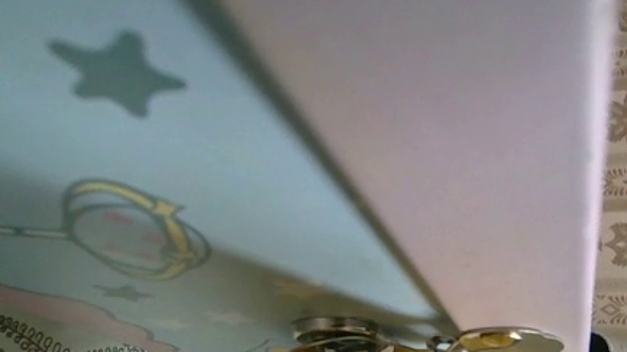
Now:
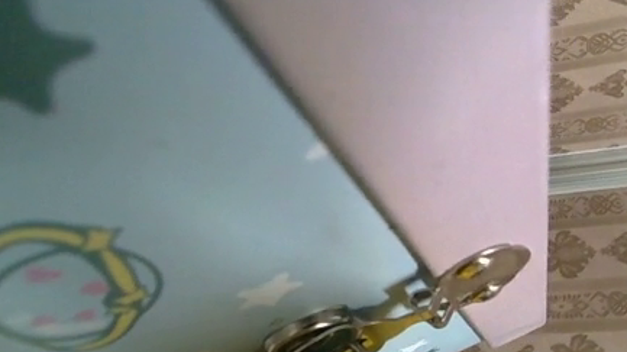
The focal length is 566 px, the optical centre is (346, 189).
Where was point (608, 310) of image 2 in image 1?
out of view
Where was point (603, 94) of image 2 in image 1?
out of view
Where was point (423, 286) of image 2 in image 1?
moved
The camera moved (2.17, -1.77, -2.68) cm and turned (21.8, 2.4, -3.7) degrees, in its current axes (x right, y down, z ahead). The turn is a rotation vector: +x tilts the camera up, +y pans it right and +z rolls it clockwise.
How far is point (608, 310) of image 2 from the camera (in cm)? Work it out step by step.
Match in image 1: out of view, so can't triangulate
Depth by eye: about 67.9 cm
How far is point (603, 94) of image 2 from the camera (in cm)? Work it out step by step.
Match in image 1: out of view, so can't triangulate
Depth by eye: about 67.1 cm
